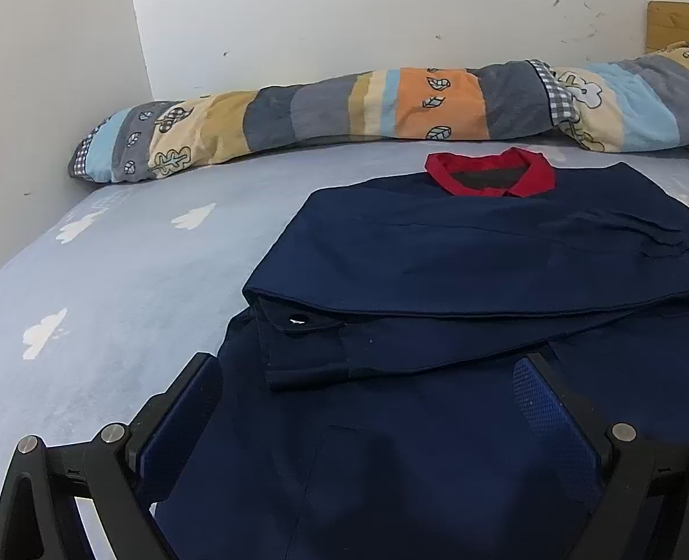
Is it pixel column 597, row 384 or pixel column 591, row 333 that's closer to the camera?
Pixel column 597, row 384.
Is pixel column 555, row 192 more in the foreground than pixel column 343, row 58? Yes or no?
Yes.
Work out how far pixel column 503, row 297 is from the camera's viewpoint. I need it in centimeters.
Roughly 25.4 centimetres.
